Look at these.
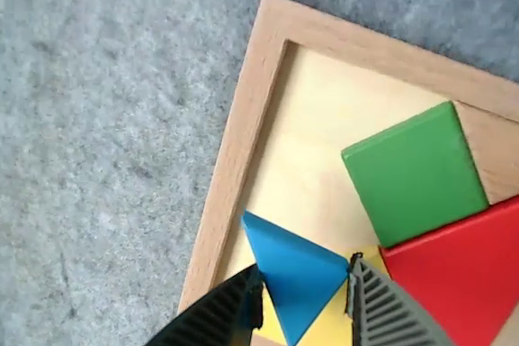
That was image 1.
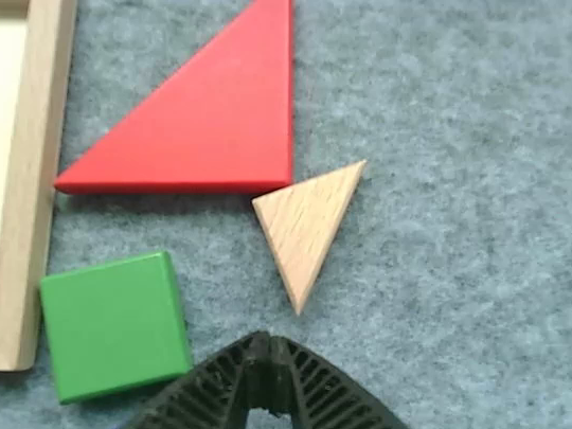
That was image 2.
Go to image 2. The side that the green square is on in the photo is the left.
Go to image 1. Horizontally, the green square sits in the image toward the right.
